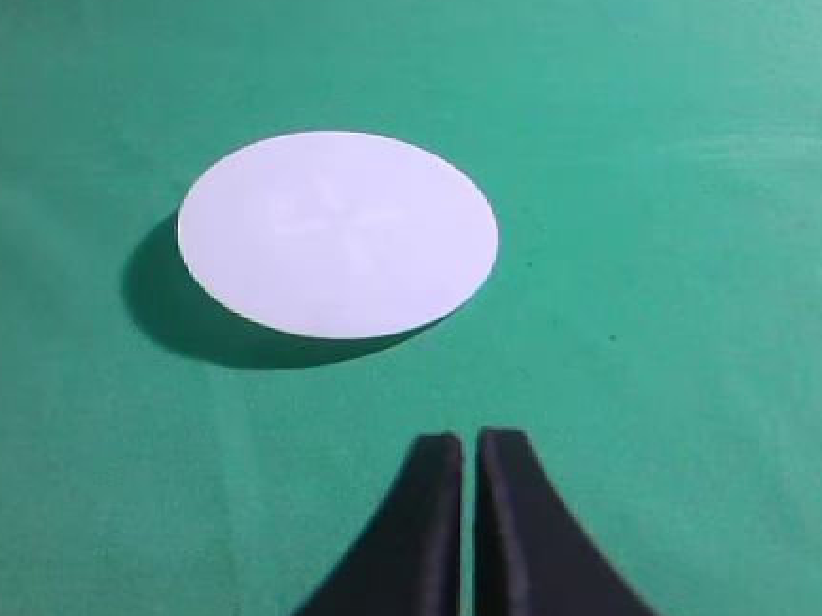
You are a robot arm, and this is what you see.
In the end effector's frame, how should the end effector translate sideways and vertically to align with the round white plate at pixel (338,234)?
Left 48 mm; down 43 mm

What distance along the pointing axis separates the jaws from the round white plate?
223 mm

